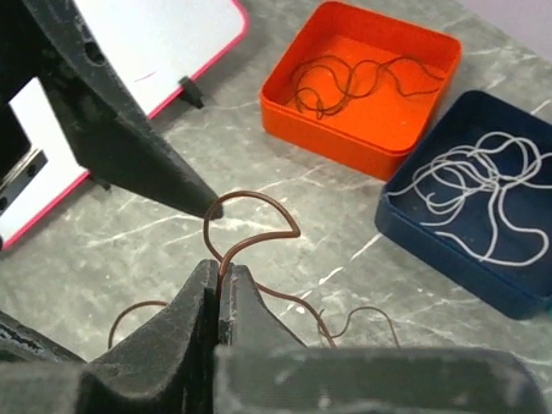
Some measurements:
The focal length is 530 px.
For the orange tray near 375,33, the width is 19.1 cm.
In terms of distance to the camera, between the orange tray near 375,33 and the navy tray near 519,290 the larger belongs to the orange tray.
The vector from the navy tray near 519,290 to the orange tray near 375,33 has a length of 36.5 cm.
